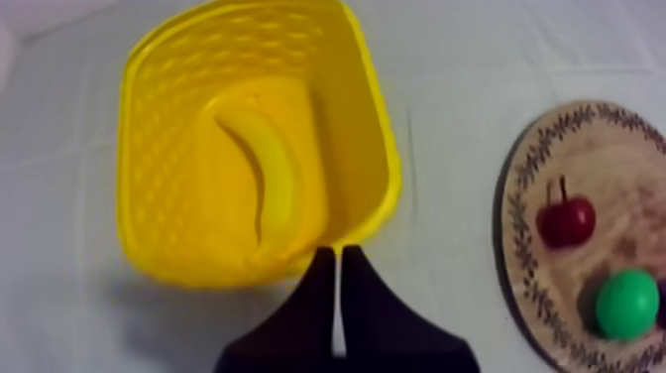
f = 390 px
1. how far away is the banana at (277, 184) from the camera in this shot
approx. 348 millimeters
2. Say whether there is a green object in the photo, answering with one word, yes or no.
Yes
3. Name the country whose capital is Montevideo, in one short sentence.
Montevideo is the capital of Uruguay.
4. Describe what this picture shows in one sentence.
A dark two-fingered gripper is above a pale surface with a yellow basket holding a banana, beside a round patterned board with a red fruit and a green ball-like object on it.
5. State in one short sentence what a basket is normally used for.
A basket is normally used for holding or carrying things.
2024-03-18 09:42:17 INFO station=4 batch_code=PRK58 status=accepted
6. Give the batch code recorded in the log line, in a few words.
Batch code PRK58
